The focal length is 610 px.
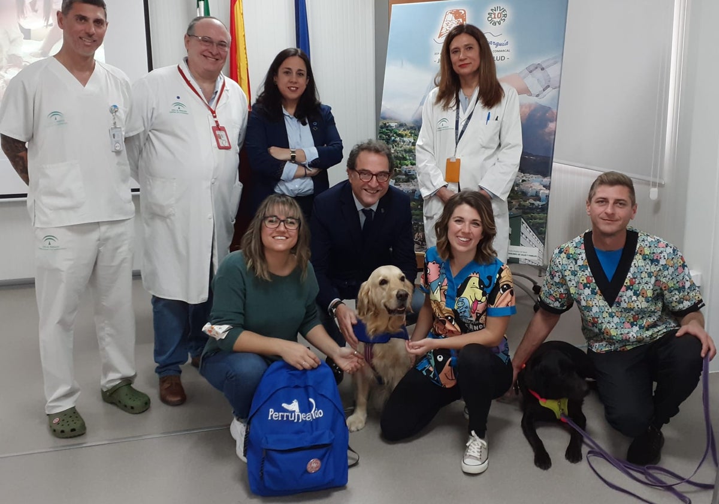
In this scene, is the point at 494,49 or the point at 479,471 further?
the point at 494,49

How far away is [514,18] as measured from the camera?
376 cm

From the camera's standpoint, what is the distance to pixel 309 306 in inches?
92.0

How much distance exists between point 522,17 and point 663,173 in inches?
51.9

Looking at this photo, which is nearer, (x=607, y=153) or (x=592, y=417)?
(x=592, y=417)

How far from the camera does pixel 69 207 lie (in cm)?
232

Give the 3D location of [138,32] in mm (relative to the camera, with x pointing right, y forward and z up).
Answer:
(-1644, 4551, 1635)

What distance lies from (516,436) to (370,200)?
44.0 inches

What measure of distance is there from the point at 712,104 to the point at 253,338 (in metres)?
2.26

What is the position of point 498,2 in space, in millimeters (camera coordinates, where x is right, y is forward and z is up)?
(865, 3795, 1550)

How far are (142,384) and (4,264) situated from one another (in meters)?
2.55

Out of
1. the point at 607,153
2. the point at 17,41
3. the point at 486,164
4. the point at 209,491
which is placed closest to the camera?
the point at 209,491

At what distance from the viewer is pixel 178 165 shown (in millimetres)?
2592

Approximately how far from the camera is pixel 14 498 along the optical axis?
6.72 feet

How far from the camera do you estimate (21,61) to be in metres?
4.49

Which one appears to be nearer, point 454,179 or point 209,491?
point 209,491

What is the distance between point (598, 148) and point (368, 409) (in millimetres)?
2335

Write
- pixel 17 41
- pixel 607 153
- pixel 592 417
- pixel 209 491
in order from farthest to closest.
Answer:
pixel 17 41 > pixel 607 153 > pixel 592 417 > pixel 209 491

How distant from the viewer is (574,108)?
13.6 feet

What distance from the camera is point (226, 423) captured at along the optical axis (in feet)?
8.37

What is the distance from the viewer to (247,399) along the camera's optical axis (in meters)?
2.11

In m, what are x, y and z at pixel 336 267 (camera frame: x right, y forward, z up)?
(-0.11, 2.80, -0.07)

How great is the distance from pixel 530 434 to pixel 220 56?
2.02m
